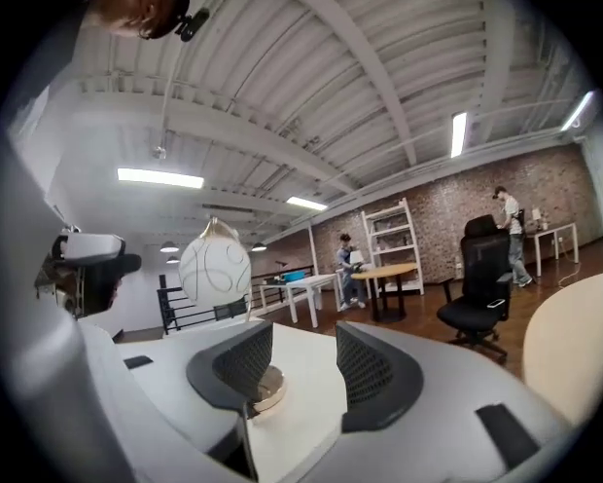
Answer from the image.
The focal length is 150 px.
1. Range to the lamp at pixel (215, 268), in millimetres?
about 207 mm
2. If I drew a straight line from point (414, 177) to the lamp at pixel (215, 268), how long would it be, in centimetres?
about 415.8 cm
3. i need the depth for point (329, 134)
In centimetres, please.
about 206.1 cm
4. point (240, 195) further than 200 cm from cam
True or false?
true
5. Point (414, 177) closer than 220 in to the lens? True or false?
true
